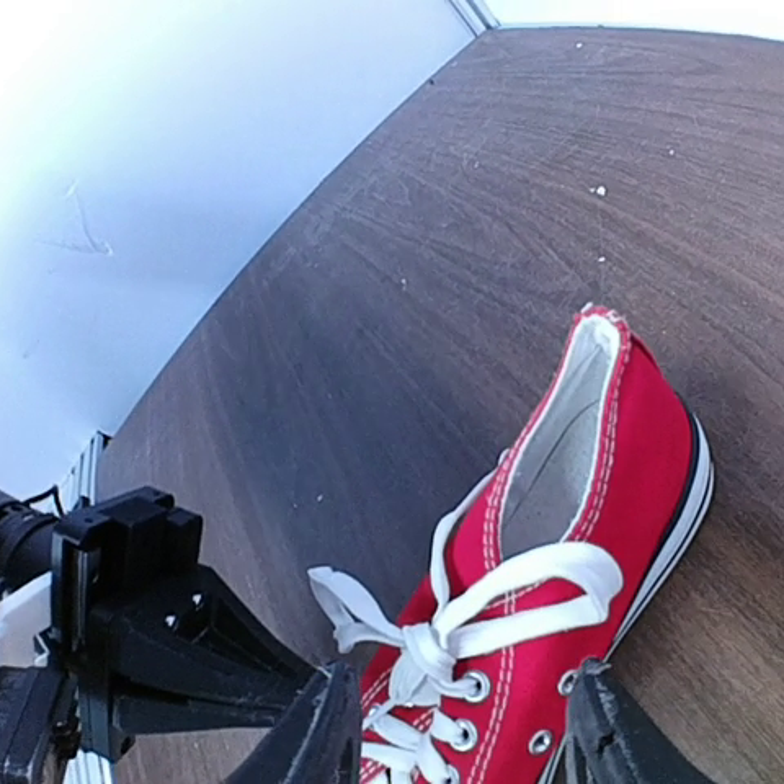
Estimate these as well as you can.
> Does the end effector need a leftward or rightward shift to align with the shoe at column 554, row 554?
right
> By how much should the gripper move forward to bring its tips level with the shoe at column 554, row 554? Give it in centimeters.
5
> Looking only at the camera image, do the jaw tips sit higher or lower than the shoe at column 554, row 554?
lower
